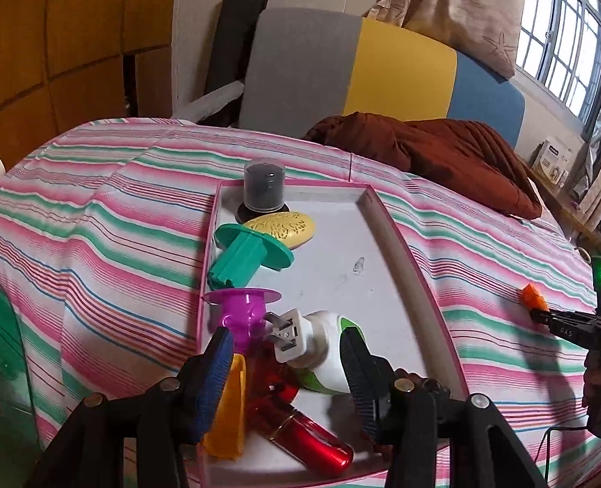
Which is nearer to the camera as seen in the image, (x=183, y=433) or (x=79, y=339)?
(x=183, y=433)

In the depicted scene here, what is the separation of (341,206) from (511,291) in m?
0.279

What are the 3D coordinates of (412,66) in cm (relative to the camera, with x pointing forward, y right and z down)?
(75.0, 40.8, -64.1)

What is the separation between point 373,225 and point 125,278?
0.276m

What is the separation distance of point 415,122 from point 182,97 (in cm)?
117.5

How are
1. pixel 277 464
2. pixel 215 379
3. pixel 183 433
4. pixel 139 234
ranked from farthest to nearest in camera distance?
pixel 139 234, pixel 277 464, pixel 215 379, pixel 183 433

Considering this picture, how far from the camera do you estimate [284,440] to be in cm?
12.8

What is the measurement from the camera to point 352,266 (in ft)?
0.863

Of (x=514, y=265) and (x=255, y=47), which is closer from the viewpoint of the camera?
(x=514, y=265)

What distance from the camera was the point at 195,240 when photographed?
0.866 feet

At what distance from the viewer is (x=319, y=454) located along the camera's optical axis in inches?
4.77

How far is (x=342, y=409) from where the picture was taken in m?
0.163

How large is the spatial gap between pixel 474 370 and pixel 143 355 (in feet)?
0.950

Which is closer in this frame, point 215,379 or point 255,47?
point 215,379

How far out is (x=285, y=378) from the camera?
160mm

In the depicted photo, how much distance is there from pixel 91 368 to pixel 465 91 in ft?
3.966

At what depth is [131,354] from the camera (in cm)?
16.4

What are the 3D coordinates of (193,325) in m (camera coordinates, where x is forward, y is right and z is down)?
(0.197, -0.085, 0.065)

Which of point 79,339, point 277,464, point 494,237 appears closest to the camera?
point 277,464

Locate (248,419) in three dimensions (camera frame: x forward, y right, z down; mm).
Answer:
(137, -31, 107)

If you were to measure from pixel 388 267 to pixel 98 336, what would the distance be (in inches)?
11.14

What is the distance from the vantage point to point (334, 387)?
0.140 meters

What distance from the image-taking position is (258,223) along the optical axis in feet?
0.823
